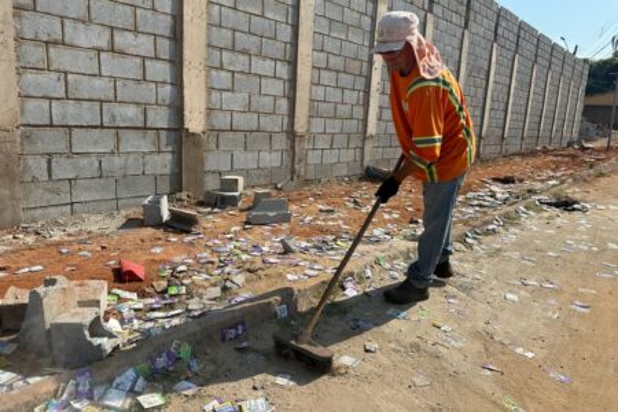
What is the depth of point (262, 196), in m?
5.738
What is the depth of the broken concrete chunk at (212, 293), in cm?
317.0
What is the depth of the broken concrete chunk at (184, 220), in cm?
475.0
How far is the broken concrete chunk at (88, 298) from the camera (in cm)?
269.7
